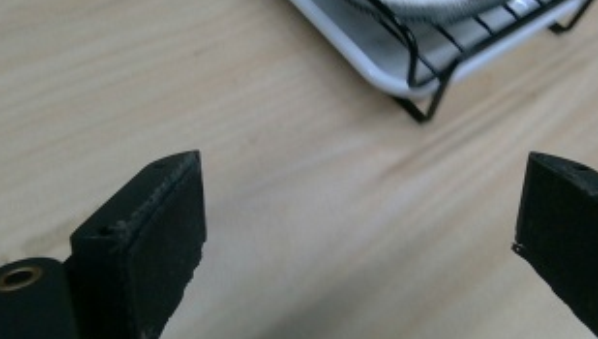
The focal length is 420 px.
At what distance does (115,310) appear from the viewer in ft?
0.225

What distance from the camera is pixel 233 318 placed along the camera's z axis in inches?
5.82

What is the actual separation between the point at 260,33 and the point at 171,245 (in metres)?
0.155

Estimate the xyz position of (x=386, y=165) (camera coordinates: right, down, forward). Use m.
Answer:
(0.037, -0.002, 0.176)

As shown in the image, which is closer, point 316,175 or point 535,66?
point 316,175

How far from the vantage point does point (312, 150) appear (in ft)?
0.589

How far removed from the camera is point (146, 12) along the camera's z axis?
0.218 meters

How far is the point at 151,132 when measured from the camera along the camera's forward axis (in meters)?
0.183

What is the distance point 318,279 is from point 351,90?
8.9 centimetres

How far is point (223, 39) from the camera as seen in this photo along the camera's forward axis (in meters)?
0.210

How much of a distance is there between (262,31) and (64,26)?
0.323 ft

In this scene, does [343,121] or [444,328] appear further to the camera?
[343,121]

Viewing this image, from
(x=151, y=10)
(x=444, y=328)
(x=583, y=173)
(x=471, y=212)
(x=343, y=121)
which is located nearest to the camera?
(x=583, y=173)

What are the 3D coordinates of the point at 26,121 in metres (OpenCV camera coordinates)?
(-0.117, -0.021, 0.185)

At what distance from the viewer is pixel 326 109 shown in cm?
19.0

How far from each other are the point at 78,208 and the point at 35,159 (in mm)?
31

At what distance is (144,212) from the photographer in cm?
7.3

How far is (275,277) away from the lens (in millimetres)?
154

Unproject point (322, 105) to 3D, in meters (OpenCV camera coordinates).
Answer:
(0.011, -0.029, 0.191)

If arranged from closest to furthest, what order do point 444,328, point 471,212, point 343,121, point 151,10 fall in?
point 444,328 < point 471,212 < point 343,121 < point 151,10

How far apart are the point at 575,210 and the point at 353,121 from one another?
117 millimetres

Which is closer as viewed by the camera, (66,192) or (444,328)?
(444,328)

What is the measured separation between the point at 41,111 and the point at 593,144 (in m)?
0.247
